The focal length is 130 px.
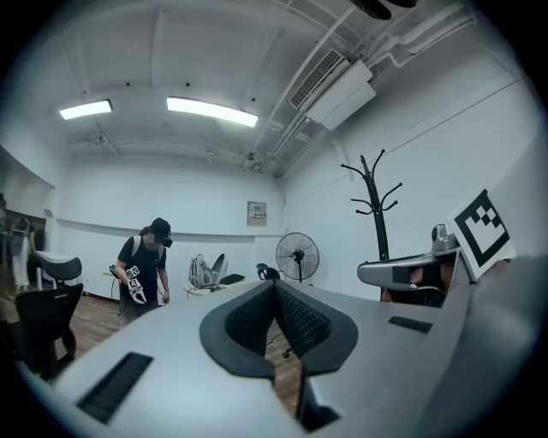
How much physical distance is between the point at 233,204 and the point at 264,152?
56.53 inches

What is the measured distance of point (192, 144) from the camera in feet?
7.623

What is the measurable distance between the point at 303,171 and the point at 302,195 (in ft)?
1.909

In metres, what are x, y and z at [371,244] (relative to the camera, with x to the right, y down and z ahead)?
(1.295, 0.365, 1.473)

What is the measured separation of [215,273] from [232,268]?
1126 millimetres

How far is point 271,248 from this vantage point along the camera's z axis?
122.19 inches

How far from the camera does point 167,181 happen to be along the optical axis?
232.4 cm

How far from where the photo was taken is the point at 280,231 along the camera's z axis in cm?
328.9

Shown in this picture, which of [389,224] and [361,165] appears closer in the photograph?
[389,224]

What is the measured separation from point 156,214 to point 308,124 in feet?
11.862

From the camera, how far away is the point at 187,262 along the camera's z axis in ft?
7.488

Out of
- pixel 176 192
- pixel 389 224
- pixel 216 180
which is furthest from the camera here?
pixel 216 180

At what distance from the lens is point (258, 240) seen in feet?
9.917

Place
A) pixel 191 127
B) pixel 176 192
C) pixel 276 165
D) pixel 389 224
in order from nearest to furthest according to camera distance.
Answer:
1. pixel 389 224
2. pixel 191 127
3. pixel 176 192
4. pixel 276 165

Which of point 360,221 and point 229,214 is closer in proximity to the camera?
point 360,221

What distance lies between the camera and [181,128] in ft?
6.574

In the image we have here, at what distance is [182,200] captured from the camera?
242.0 centimetres

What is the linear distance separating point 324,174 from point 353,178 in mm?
644

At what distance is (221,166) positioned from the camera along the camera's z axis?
297.1 cm

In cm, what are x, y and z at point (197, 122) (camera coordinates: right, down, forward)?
(-148.0, -182.9, 196.8)

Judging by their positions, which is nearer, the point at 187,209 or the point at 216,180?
the point at 187,209

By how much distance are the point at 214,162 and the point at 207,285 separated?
9.025 ft

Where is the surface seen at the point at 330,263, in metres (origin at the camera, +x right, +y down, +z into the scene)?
(0.944, 0.793, 2.012)
